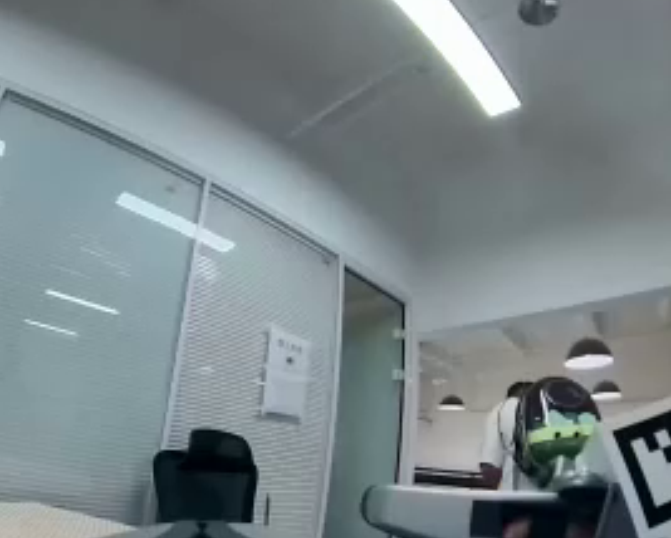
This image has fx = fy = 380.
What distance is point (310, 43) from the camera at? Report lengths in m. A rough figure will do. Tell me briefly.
Close to 2.5 m.
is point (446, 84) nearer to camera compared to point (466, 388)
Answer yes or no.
yes
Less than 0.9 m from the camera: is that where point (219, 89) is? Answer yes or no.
no
